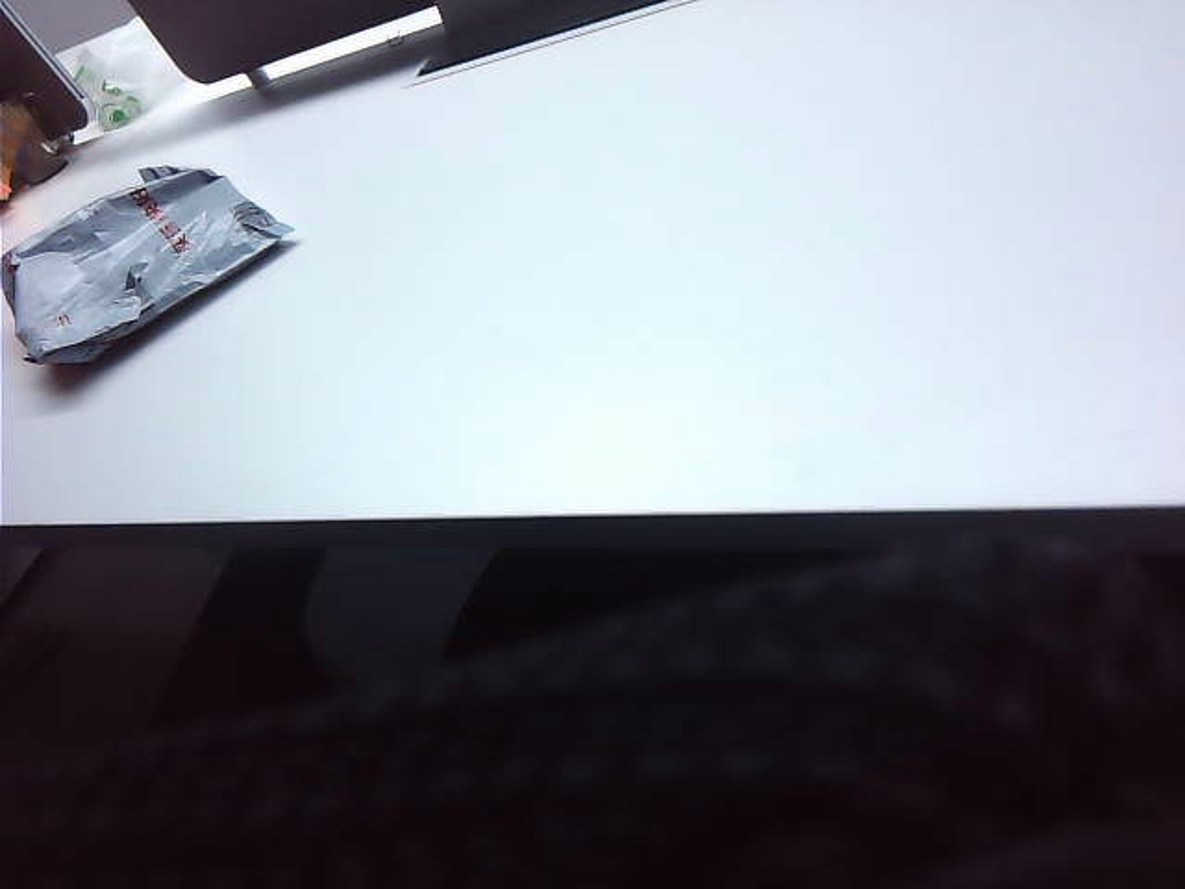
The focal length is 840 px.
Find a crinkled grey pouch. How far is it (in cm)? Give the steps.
Position in the image: (130, 260)
Endpoints: (15, 326), (238, 190)
Size in pixels = √((238 − 15)² + (326 − 190)²) = 261 px
Real size ≈ 21.6 cm
Distance from the camera = focal length × real size / size in pixels = 840 × 21.6 / 261 = 69.5 cm
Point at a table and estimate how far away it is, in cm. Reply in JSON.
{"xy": [741, 260], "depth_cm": 46.1}
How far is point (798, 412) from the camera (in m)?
0.367
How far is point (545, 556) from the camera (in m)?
0.391
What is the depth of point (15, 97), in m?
1.252
